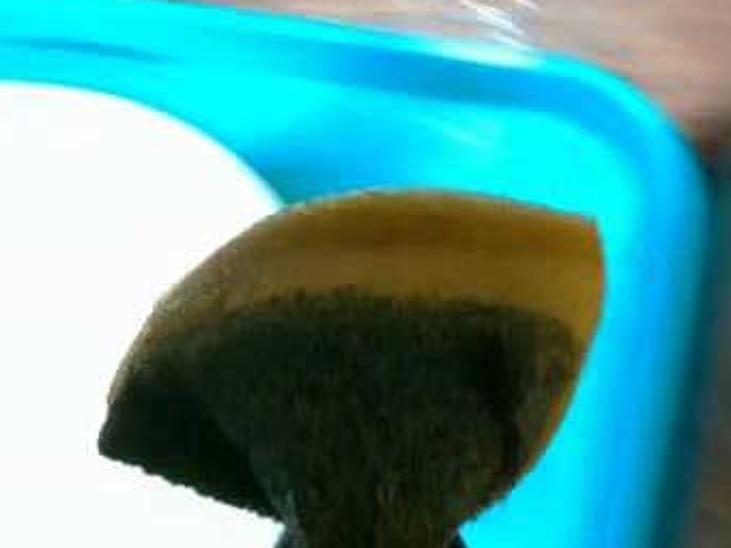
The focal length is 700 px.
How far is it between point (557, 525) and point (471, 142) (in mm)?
131

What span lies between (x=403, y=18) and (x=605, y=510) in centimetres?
17.3

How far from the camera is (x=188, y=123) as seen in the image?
21.4 centimetres

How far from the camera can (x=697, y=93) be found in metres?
0.219

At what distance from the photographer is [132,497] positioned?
0.751 feet

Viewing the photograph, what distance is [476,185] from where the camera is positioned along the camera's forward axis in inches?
8.64

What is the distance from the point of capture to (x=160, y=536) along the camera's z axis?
9.02 inches

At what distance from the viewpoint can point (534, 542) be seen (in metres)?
0.237

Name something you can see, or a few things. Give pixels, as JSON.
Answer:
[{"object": "yellow-and-green sponge", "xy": [364, 366]}]

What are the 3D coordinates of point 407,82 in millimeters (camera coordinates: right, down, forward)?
(13, -59, 213)

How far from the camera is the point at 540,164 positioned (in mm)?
219

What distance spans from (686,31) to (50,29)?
19.7cm

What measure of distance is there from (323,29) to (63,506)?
17.3 cm

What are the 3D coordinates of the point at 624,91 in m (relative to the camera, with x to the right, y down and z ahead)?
(0.077, -0.054, 0.204)

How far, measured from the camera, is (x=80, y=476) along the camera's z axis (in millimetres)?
227
